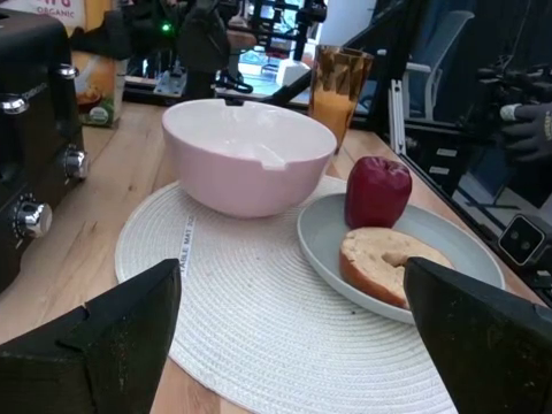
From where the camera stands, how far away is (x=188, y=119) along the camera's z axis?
419mm

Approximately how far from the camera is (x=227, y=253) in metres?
0.352

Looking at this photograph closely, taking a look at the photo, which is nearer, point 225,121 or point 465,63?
point 225,121

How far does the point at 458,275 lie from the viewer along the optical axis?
0.094m

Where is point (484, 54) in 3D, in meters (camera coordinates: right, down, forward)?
(1.450, -1.061, 2.646)

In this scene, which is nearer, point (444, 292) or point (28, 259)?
point (444, 292)

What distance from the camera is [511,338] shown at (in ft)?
0.227

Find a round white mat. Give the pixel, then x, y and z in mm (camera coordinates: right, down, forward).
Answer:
[235, 311], at (-32, 82, 291)

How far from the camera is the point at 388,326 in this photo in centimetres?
30.7

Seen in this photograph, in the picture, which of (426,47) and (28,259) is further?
(426,47)

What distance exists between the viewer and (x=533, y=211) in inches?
118.15

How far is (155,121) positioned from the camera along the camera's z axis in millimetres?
629

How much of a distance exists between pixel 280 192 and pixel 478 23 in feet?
9.682

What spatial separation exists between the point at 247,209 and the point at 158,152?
8.86 inches

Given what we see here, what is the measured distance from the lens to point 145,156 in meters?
0.503

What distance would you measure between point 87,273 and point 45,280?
31mm

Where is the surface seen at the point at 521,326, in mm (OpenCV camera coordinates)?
(43, 21, 67)

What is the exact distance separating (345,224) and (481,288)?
0.340 m
